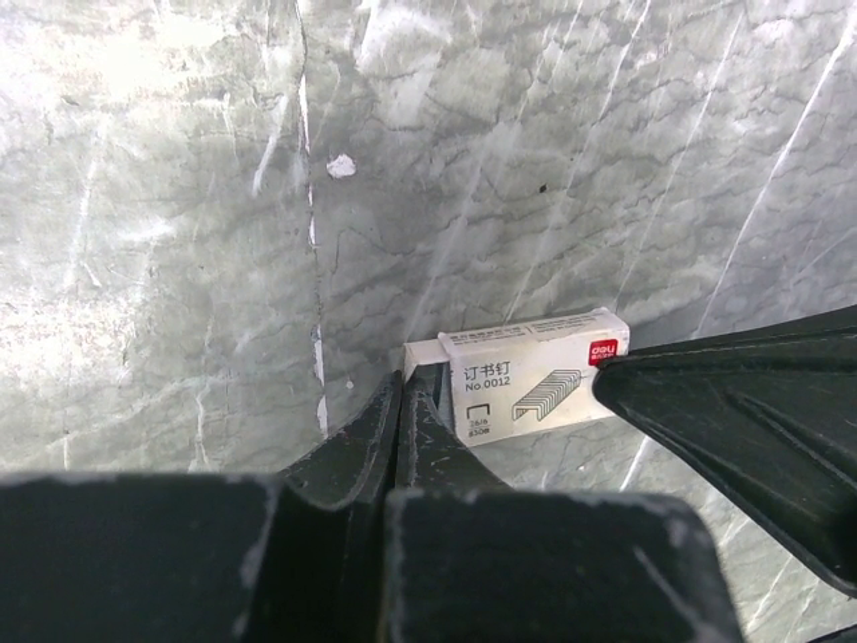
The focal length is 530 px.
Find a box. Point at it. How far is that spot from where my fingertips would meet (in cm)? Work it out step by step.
Where the fingertips would meet: pixel (405, 387), depth ≈ 14.9 cm
Box: pixel (522, 378), depth ≈ 15.0 cm
Forward = object depth - fingertip depth = 15.0 - 14.9 = 0.1 cm
Right of the fingertips ≈ 3.3 cm
Down from the fingertips ≈ -0.2 cm
Total distance = √(forward² + right² + down²) = √(0.1² + 3.3² + (-0.2)²) = 3.3 cm
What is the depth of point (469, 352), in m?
0.145
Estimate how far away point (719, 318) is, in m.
0.192
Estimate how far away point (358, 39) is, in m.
0.127
